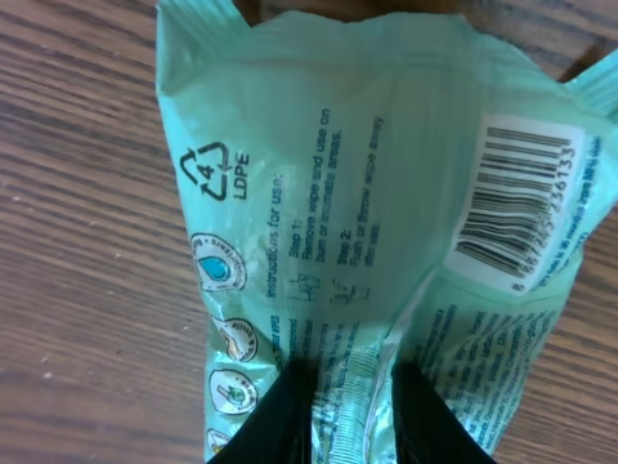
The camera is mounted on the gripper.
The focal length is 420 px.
Q1. Starting from the centre of the picture, which direction leads toward the teal packet at [403, 174], right or left?
A1. Right.

Q2. Would the teal packet at [403, 174] be in the half of this photo touching the neighbouring image if the neighbour went on the left?
A2. No.

